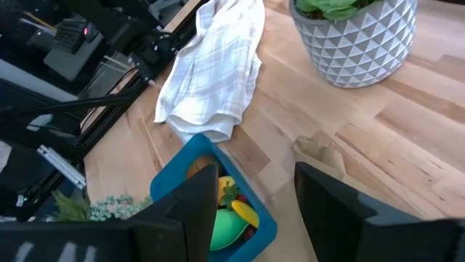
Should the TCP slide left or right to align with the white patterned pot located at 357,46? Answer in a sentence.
The white patterned pot located at 357,46 lies to the gripper's right.
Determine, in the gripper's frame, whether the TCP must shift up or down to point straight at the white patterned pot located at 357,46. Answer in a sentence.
For pointing at the white patterned pot located at 357,46, the required vertical shift in the gripper's own frame is up.
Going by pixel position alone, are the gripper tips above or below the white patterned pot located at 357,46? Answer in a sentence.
The gripper tips appear below the white patterned pot located at 357,46 in the frame.
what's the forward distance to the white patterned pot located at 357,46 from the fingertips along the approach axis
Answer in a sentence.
Ignoring sideways offset, the white patterned pot located at 357,46 is ahead of the fingertips along the approach axis by 18.2 cm.
